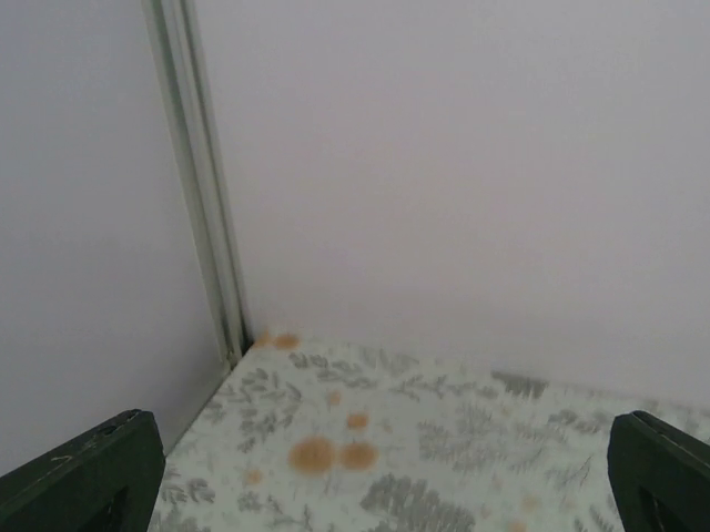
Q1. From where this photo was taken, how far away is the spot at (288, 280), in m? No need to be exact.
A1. 0.53

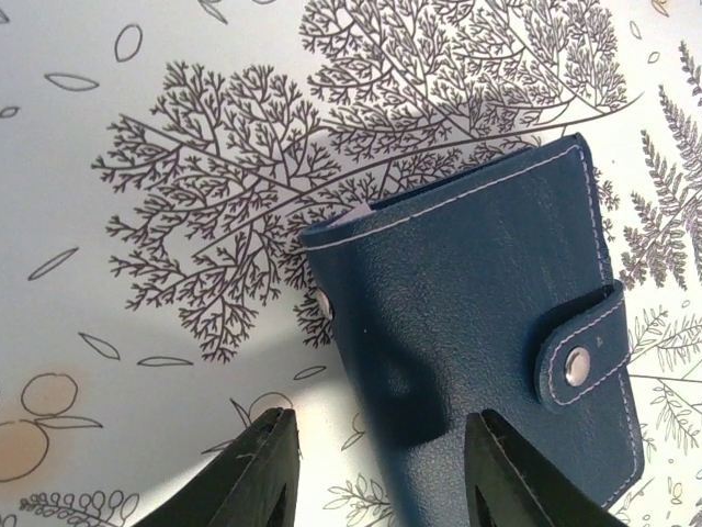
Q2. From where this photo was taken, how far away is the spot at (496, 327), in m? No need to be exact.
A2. 0.10

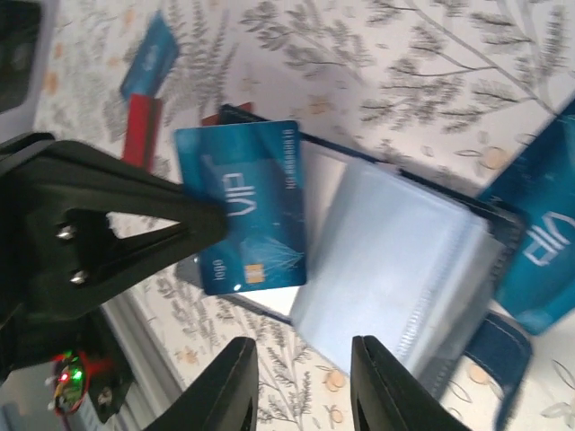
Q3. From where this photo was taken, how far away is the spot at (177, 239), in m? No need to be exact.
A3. 0.18

